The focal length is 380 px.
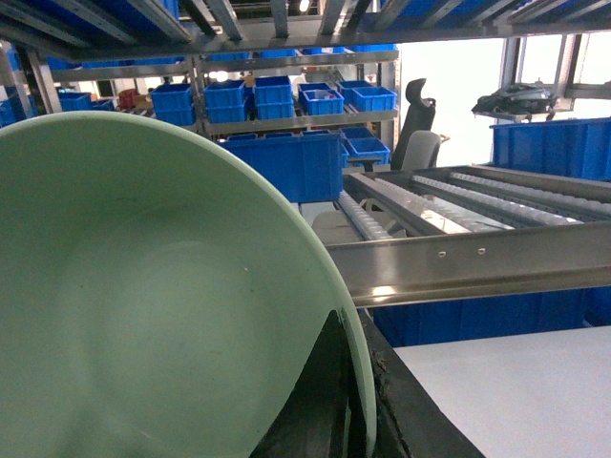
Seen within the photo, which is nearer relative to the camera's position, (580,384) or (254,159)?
(580,384)

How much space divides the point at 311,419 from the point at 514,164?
1479mm

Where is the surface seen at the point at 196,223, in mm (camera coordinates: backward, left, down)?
(-116, 35, -4)

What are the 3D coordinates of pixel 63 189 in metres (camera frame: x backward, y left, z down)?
(-0.098, 0.064, -0.012)

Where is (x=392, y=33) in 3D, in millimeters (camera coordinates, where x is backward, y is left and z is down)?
(-1257, -265, -673)

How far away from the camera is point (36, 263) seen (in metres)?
0.118

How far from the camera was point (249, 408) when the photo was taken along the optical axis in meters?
0.118

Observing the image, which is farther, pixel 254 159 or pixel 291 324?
pixel 254 159

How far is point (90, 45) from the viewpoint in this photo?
1168 mm

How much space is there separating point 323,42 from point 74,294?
1.329 meters

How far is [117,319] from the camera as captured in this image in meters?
0.127

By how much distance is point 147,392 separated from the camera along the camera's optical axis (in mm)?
126

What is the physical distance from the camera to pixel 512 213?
825mm

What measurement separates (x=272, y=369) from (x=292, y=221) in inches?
2.46

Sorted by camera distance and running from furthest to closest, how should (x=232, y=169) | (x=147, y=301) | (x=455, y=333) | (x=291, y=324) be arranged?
1. (x=455, y=333)
2. (x=147, y=301)
3. (x=291, y=324)
4. (x=232, y=169)

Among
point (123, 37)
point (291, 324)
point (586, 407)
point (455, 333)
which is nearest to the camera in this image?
point (291, 324)

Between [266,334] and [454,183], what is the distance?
1.436 metres

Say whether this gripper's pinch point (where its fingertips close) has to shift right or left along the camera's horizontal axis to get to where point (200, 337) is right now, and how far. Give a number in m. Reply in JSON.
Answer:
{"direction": "left", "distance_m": 0.045}

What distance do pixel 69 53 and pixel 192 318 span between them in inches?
55.44

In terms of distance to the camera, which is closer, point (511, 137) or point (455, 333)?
point (455, 333)

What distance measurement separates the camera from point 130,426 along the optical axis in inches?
4.99

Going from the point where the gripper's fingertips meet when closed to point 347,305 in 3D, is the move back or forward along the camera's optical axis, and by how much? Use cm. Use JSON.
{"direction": "back", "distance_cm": 2.0}

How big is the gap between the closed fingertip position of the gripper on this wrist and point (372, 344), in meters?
0.022

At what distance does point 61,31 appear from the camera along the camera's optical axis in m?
1.044

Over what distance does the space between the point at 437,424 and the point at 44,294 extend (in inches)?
4.78

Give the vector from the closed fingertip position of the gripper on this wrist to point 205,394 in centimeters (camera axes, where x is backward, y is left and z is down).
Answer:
(-2.1, 4.3, 2.8)

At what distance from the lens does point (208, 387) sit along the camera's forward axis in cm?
12.2
